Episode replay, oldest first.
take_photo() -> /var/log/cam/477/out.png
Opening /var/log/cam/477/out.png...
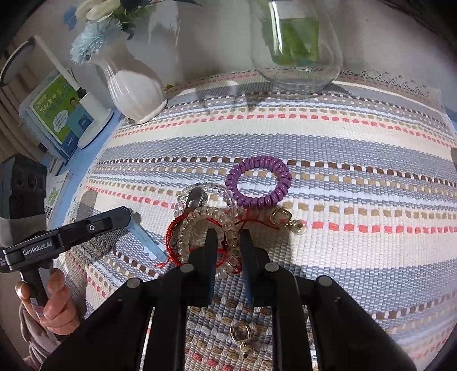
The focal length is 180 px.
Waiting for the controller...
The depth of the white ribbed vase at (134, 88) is 219 mm.
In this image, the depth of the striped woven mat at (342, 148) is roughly 141 mm.
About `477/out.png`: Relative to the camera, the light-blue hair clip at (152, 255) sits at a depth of 146 mm.
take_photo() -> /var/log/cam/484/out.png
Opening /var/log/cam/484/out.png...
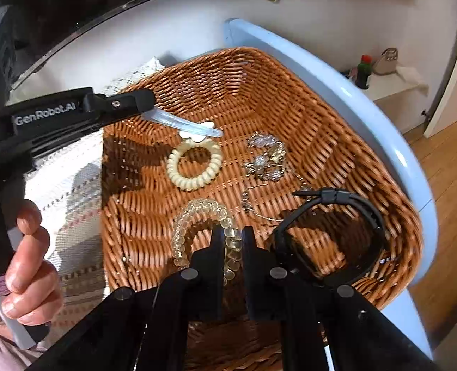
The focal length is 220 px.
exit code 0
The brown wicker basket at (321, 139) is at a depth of 161 mm.
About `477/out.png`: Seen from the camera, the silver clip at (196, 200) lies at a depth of 147 mm.
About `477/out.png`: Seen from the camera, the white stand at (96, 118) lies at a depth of 386 mm.
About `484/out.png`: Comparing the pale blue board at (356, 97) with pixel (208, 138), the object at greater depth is pixel (208, 138).
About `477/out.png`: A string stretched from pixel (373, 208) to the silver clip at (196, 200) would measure 151 mm.
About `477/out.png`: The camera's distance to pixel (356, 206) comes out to 112 mm.
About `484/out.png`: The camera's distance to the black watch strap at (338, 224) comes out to 152 mm.
